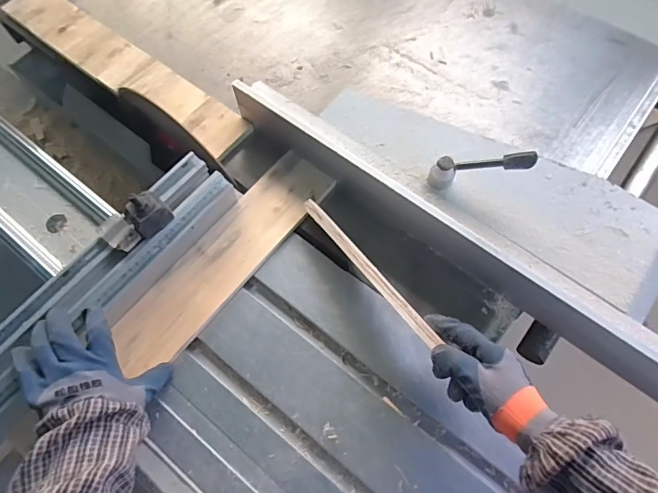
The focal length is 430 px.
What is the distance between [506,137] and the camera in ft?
2.199

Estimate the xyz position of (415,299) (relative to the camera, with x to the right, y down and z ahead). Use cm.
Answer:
(11.7, 7.2, 57.4)

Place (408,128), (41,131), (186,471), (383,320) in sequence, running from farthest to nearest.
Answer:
(41,131) > (408,128) > (383,320) > (186,471)

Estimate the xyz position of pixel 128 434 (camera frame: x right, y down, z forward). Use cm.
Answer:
(-19.8, 18.6, 41.9)

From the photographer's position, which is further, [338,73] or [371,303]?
[338,73]

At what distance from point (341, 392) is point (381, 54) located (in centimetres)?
55.3

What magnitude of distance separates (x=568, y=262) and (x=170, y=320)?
507 millimetres

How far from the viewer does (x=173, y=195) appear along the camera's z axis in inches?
22.46

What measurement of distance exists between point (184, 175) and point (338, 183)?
214mm

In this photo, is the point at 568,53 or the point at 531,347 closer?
the point at 531,347

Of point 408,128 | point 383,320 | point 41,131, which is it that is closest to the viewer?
point 383,320

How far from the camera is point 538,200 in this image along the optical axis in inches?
22.46

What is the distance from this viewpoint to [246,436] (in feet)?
1.641

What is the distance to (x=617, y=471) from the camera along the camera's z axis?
13.46 inches

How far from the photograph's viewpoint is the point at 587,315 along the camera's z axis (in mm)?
477

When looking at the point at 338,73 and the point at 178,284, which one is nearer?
the point at 178,284

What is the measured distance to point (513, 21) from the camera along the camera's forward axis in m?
0.781

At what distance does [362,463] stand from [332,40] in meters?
0.674

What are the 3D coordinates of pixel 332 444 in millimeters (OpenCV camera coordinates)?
(5, 232, 494)

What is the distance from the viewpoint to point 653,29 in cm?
76.8

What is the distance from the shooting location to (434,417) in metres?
0.512

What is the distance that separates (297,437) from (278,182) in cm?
34.8

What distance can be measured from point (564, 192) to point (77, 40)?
2.666 ft
